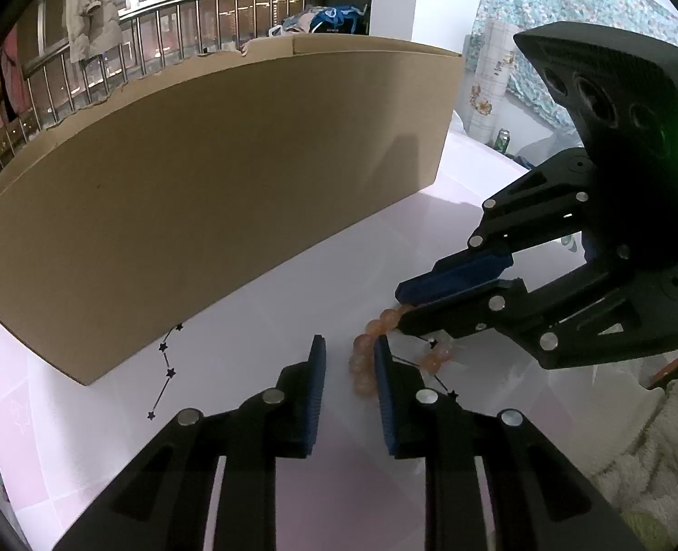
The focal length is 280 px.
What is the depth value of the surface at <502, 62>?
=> 889 millimetres
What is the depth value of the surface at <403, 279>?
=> 156 millimetres
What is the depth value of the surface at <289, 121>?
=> 99 millimetres
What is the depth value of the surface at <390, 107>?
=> 127 millimetres
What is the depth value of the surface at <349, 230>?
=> 179 millimetres
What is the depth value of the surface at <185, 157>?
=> 81 millimetres
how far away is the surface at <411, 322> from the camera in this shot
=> 124 millimetres
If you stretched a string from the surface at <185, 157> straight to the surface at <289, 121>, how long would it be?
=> 43 millimetres
